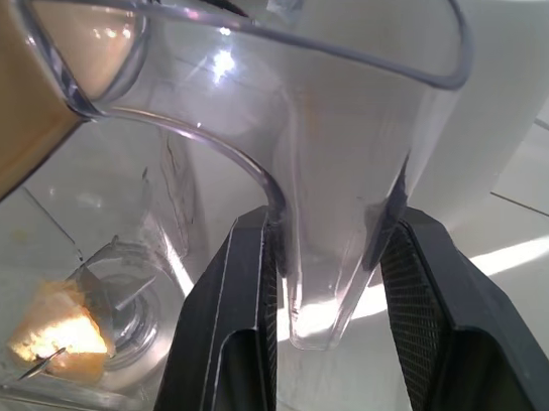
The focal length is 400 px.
What is the range offset of the surface at <311, 329> behind the surface at <411, 252>? Roughly is fine.
0.04 m
Does the gap between the lens and the surface at <415, 409> exceed 0.1 m? Answer yes or no.
no
What's the distance from my viewpoint to the surface at <223, 278>? Roughly is fine.
0.07 m
Find the distance between the surface at <303, 236> and the camera. Roughly is fine.
0.08 m
Length of the straight line joining the surface at <430, 365> and the surface at <311, 329>? Roughly is fine.
0.05 m
Of the surface at <327, 323> and the surface at <430, 365>, which is a longer way from the camera?
the surface at <327, 323>
Distance, the surface at <303, 236> to the surface at <327, 323>? Roughly is fine.
0.04 m
